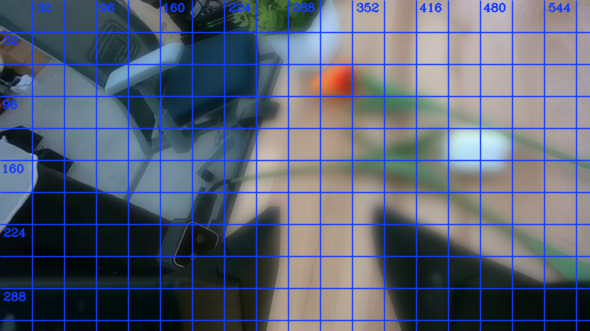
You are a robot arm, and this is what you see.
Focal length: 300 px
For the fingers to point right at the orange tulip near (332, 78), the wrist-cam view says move up.
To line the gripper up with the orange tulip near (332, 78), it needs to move 29 mm right.
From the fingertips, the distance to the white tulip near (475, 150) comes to 173 mm.
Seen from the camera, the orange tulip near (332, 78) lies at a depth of 332 mm.
